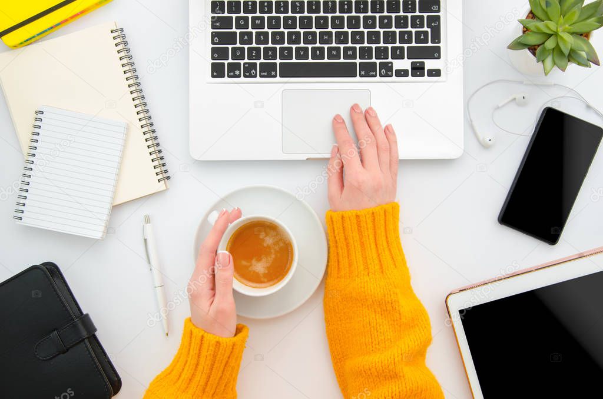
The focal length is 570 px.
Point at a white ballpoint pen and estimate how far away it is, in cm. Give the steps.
Location: (155, 270)
Edge pixels: (146, 215), (166, 335)
Apparent size = √((166 - 146)² + (335 - 215)²) = 122 px
Real size ≈ 14.7 cm
Distance from the camera = focal length × real size / apparent size = 570 × 14.7 / 122 = 68.7 cm
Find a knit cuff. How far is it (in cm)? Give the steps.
Location: (365, 242)
Edge pixels: (328, 253), (398, 230)
Apparent size = √((398 - 328)² + (253 - 230)²) = 74 px
Real size ≈ 8.6 cm
Distance from the camera = focal length × real size / apparent size = 570 × 8.6 / 74 = 66.2 cm
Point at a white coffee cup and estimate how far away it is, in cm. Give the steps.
Location: (266, 289)
Edge pixels: (248, 216), (271, 293)
Apparent size = √((271 - 248)² + (293 - 216)²) = 80 px
Real size ≈ 8.9 cm
Distance from the camera = focal length × real size / apparent size = 570 × 8.9 / 80 = 63.4 cm
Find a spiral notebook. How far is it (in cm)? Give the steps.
Location: (70, 172)
Edge pixels: (57, 230), (82, 113)
Apparent size = √((82 - 57)² + (230 - 113)²) = 120 px
Real size ≈ 14.3 cm
Distance from the camera = focal length × real size / apparent size = 570 × 14.3 / 120 = 67.9 cm
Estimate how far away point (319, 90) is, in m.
0.675
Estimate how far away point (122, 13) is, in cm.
70.9
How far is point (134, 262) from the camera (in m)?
0.696
